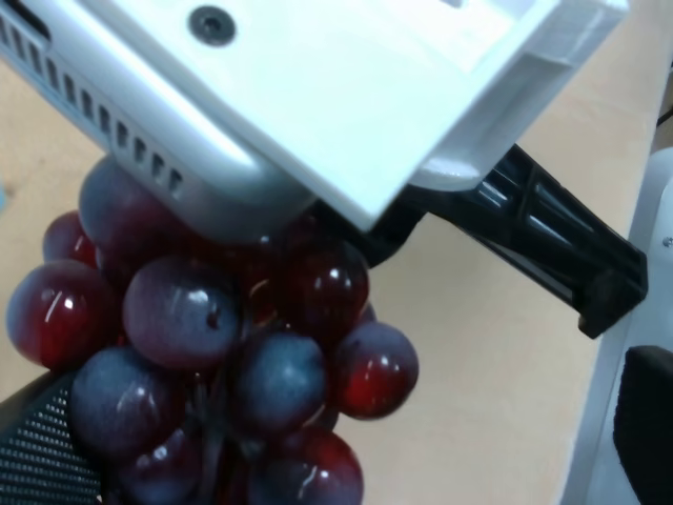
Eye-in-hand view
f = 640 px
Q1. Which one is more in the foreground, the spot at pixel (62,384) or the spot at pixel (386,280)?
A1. spot at pixel (62,384)

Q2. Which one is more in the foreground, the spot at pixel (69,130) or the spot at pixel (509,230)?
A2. spot at pixel (509,230)

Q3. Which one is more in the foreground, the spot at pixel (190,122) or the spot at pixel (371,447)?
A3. spot at pixel (190,122)

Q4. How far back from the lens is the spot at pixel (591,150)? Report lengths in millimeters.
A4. 387

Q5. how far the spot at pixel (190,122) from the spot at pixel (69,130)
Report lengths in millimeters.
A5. 323

